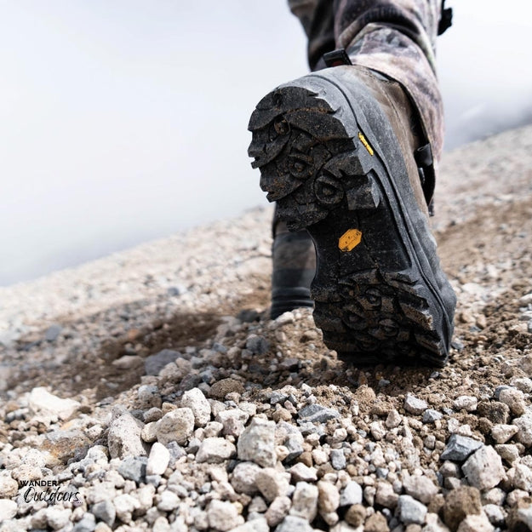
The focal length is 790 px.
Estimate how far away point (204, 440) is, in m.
0.63
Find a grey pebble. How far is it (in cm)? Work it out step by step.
Position in the image: (460, 448)
Endpoints: (440, 456), (481, 442)
Apparent size = sqrt((481 - 440)^2 + (456 - 442)^2) = 43 px
Real size ≈ 3.4 cm
Depth = focal length * real size / apparent size = 790 * 3.4 / 43 = 62.5 cm
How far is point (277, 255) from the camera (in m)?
1.06
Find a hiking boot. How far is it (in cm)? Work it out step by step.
Position in the image: (358, 211)
Endpoints: (312, 76), (407, 362)
Apparent size = sqrt((407 - 312)^2 + (362 - 76)^2) = 301 px
Real size ≈ 26.5 cm
Depth = focal length * real size / apparent size = 790 * 26.5 / 301 = 69.6 cm
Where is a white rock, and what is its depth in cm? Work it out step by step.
Position in the image: (51, 404)
Endpoints: (28, 397), (77, 409)
Apparent size = sqrt((77 - 28)^2 + (409 - 397)^2) = 50 px
Real size ≈ 5.5 cm
Depth = focal length * real size / apparent size = 790 * 5.5 / 50 = 86.9 cm
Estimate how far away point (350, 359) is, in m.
0.78
